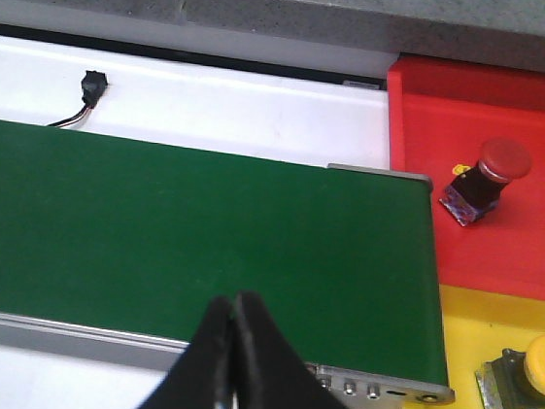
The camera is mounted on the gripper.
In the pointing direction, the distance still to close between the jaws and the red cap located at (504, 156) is 24.7 centimetres.
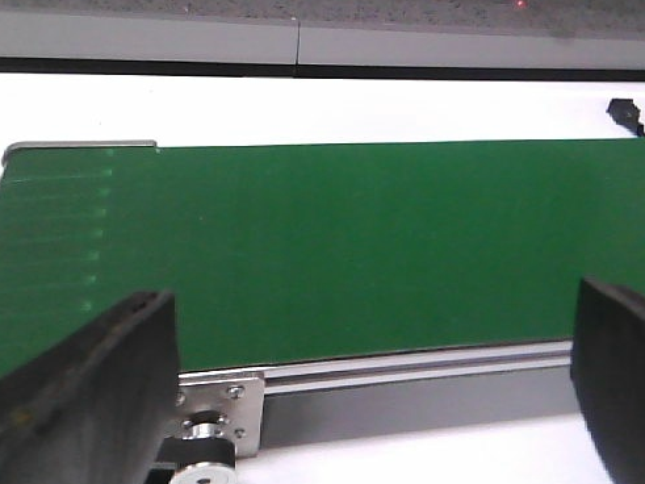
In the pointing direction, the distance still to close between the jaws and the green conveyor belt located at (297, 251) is 20.5 centimetres.
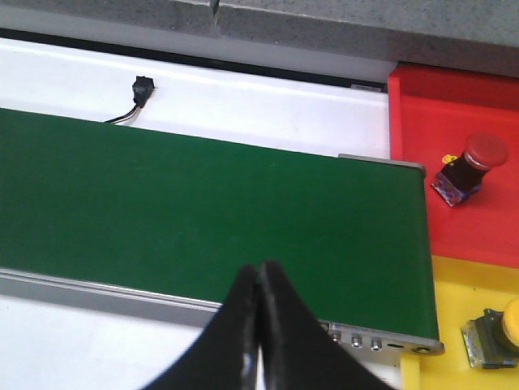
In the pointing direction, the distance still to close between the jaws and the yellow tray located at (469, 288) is 20.9 centimetres.
